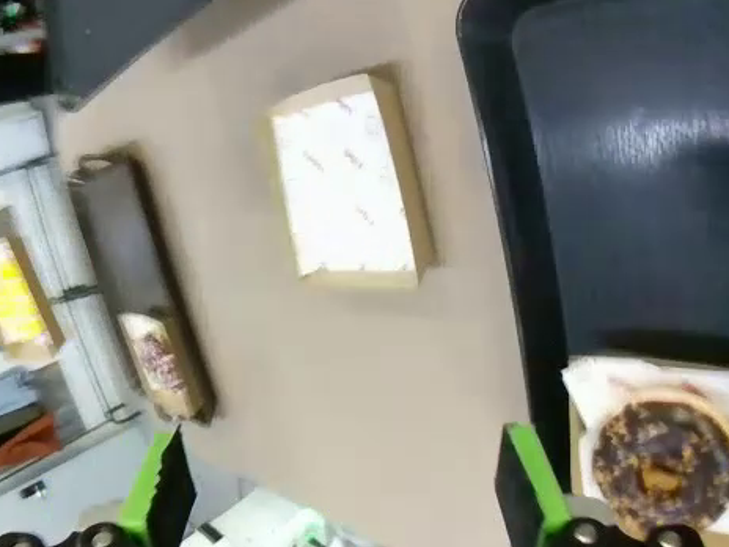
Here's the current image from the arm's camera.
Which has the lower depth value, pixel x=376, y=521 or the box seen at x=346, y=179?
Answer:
the box seen at x=346, y=179
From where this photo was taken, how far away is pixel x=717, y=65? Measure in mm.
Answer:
223 millimeters
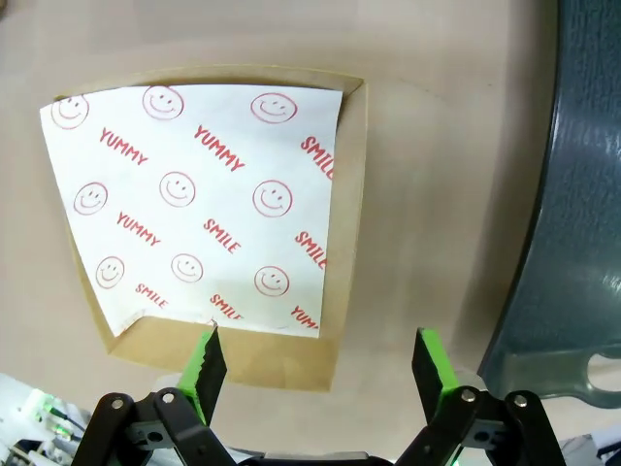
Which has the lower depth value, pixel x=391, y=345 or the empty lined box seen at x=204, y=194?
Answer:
the empty lined box seen at x=204, y=194
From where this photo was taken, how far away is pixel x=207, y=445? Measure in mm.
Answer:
71 millimeters
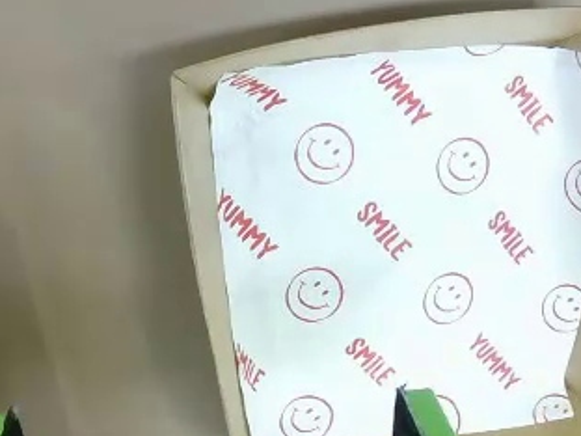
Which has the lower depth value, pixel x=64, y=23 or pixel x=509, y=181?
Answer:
pixel x=64, y=23
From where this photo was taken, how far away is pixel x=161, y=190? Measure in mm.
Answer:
194 millimeters
